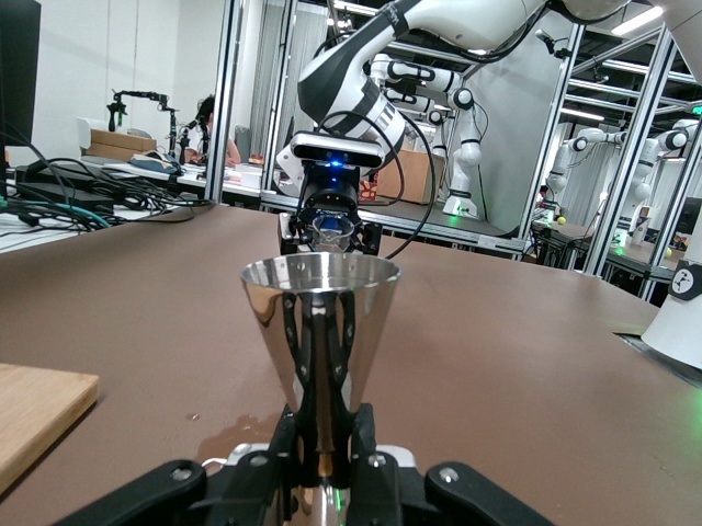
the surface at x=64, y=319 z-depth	419 millimetres.
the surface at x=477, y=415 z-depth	387 millimetres.
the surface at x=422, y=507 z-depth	106 millimetres.
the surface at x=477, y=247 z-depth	1916 millimetres.
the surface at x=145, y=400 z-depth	319 millimetres.
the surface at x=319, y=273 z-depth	150 millimetres.
